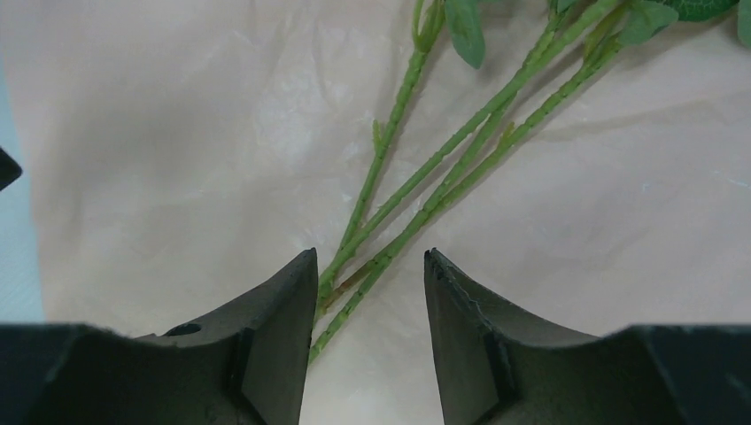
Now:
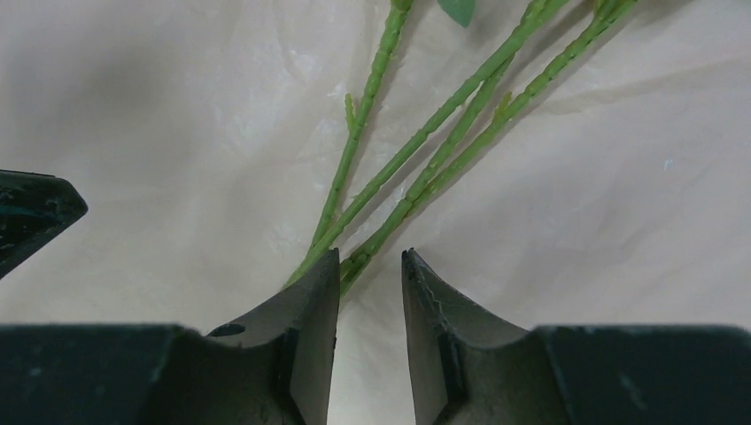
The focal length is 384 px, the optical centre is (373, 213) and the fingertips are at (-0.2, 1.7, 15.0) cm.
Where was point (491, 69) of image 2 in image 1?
[498, 103]
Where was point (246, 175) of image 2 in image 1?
[281, 187]
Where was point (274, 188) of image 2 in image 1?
[307, 198]
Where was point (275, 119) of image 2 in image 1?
[310, 139]
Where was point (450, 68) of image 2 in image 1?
[462, 101]
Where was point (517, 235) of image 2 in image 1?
[517, 243]
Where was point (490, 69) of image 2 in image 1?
[497, 103]
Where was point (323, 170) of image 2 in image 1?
[351, 184]
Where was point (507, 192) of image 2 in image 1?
[509, 207]
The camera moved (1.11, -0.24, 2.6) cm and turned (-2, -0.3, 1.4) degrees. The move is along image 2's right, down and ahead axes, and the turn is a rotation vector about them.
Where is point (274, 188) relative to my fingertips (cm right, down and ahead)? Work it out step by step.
Same point in image 1: (307, 198)
Lens distortion: small
Without the rotation = (307, 198) rotated by (2, 0.3, -1.4) degrees = (308, 186)
Parallax in x = 308 - 274 = 34 px
Pixels from centre = 308 - 373 = -65 px
Depth = (focal length * move right - pixels from centre * move ahead) / parallax = (384 * 1.11 - (-65) * 2.6) / 34 = (426.24 - (-169)) / 34 = 595.24 / 34 = 17.5 cm
Right of the camera = (x - centre x) * depth / focal length = (274 - 373) * 17.5 / 384 = -4.5 cm
Down from the camera = (y - centre y) * depth / focal length = (188 - 213) * 17.5 / 384 = -1.1 cm
From the fingertips = (right, down, depth) - fingertips = (-4.5, -1.1, 17.5) - (-0.2, 1.7, 15.0) = (-4.3, -2.8, 2.5) cm
Between the fingers? no
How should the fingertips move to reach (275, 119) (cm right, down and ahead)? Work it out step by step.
Same point in image 1: (310, 139)
Lens distortion: small
Without the rotation = (310, 139) rotated by (2, 0.3, -1.4) degrees = (310, 127)
Parallax in x = 310 - 275 = 35 px
Pixels from centre = 310 - 373 = -63 px
Depth = (focal length * move right - pixels from centre * move ahead) / parallax = (384 * 1.11 - (-63) * 2.6) / 35 = (426.24 - (-163.8)) / 35 = 590.04 / 35 = 16.9 cm
Right of the camera = (x - centre x) * depth / focal length = (275 - 373) * 16.9 / 384 = -4.3 cm
Down from the camera = (y - centre y) * depth / focal length = (119 - 213) * 16.9 / 384 = -4.1 cm
From the fingertips = (right, down, depth) - fingertips = (-4.3, -4.1, 16.9) - (-0.2, 1.7, 15.0) = (-4.1, -5.8, 1.9) cm
Between the fingers? no
